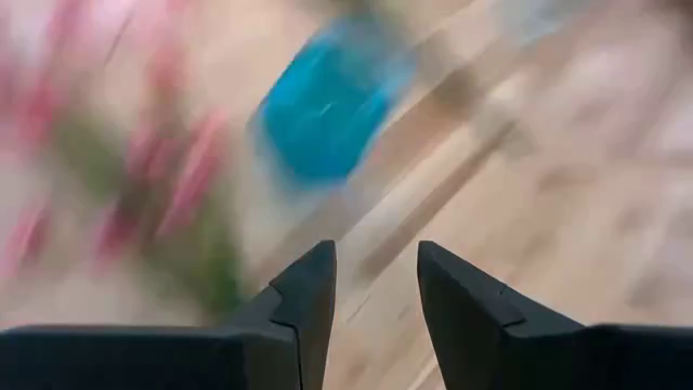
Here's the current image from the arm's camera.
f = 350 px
How far away does point (x=619, y=63) sit from the point where this was shot?

44.5 cm

Give an estimate of the distance between point (x=540, y=198) and point (x=619, y=63).

23.8 cm

Is point (x=31, y=78) less than 60 cm from the camera?

yes

